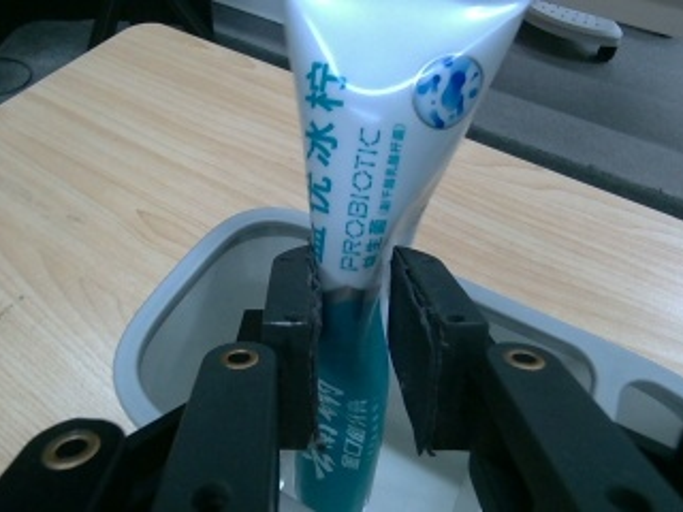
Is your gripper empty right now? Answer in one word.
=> No
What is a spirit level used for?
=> A spirit level is used to check whether a surface is perfectly horizontal or vertical.
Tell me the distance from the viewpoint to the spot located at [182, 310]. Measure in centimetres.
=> 13.4 cm.
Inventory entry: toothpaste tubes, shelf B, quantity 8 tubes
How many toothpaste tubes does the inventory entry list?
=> 8 tubes
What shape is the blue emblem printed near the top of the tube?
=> Round, like a circle
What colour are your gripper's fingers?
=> The gripper's fingers are black.
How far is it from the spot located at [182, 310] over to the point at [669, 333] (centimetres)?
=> 26.4 cm.
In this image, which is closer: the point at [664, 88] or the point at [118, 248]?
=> The point at [118, 248].
